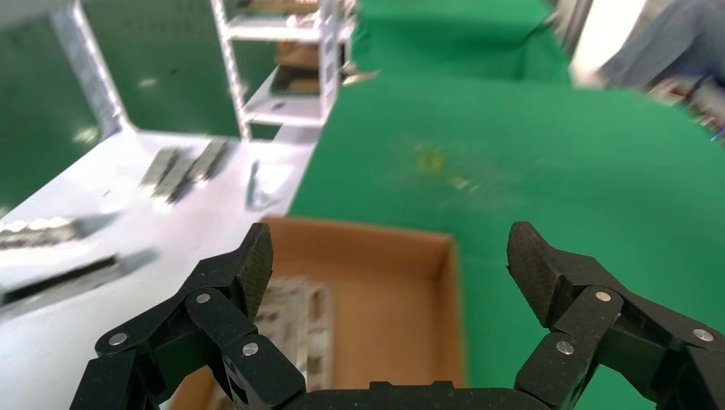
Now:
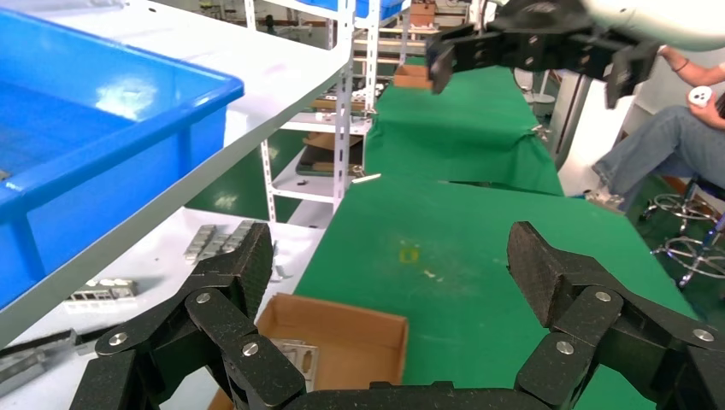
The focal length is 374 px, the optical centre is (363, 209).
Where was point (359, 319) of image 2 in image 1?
[384, 242]
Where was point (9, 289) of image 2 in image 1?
out of view
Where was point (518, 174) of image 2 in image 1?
[529, 73]
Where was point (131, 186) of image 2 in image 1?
out of view
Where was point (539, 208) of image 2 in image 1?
[576, 101]
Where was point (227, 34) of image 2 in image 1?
out of view
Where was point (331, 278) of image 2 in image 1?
[333, 195]
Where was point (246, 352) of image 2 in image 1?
on the gripper
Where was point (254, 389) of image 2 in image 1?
on the gripper
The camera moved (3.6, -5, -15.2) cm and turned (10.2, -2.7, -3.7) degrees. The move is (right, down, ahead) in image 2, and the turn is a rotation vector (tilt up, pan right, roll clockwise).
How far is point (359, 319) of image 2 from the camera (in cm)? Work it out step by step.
In image 1: (384, 242)
Lens distortion: small
Without the rotation = (384, 242) rotated by (-10.2, 2.7, 3.7) degrees = (398, 313)
Shift in x = 398 - 359 = 39 px
Pixels from centre = 398 - 363 = 35 px
Depth = (focal length * move right - pixels from centre * move ahead) / shift = (374 * 3.6 - 35 * (-15.2)) / 39 = (1346.4 - (-532)) / 39 = 1878.4 / 39 = 48.2 cm
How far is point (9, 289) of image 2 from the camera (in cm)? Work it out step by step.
In image 1: out of view, so can't triangulate
Depth ≈ 18.0 cm
